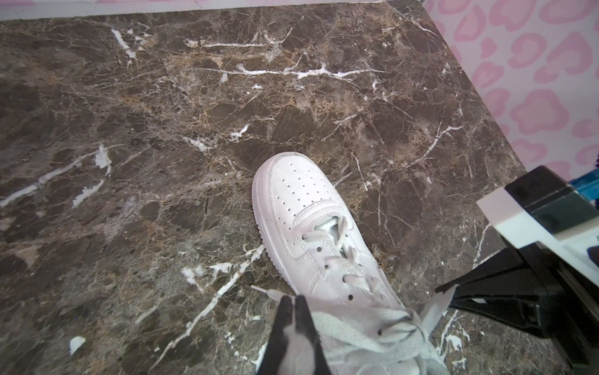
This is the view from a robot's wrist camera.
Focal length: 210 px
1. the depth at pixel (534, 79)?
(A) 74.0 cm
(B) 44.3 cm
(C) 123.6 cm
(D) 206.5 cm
B
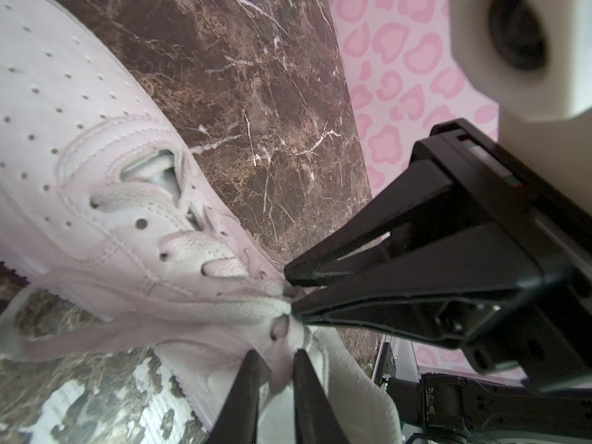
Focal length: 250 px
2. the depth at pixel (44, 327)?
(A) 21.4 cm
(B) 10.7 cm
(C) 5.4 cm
B
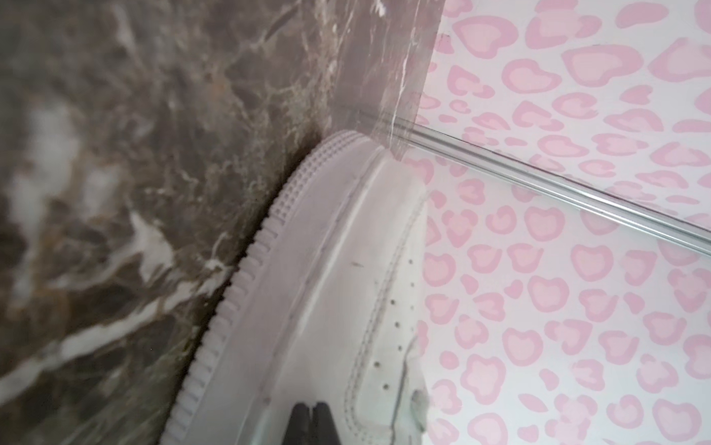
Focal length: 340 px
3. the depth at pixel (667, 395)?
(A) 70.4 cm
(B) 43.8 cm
A
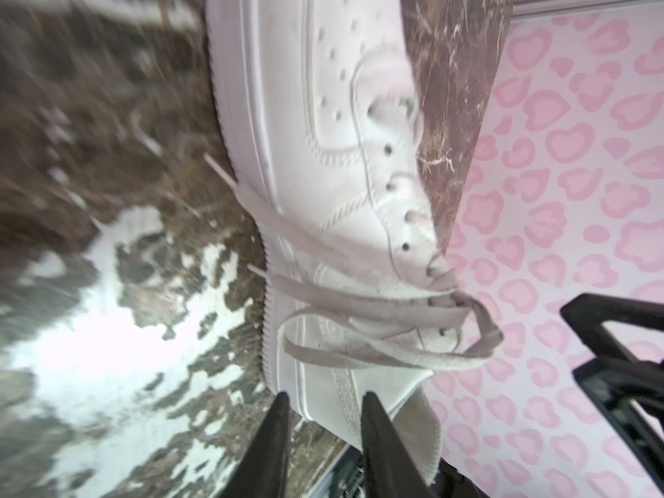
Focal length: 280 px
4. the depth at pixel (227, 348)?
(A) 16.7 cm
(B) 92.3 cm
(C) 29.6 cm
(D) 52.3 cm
A
